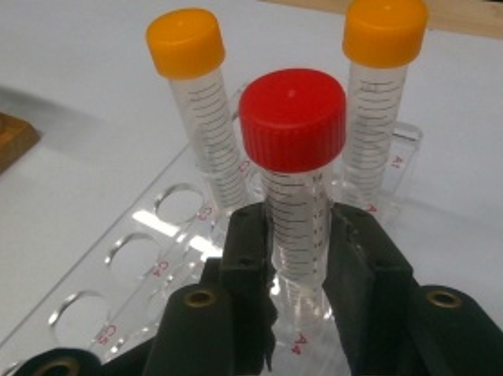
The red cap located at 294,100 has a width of 1.6 centimeters.
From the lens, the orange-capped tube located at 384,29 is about 9.7 centimeters away.
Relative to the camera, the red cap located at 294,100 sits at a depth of 6.2 centimeters.
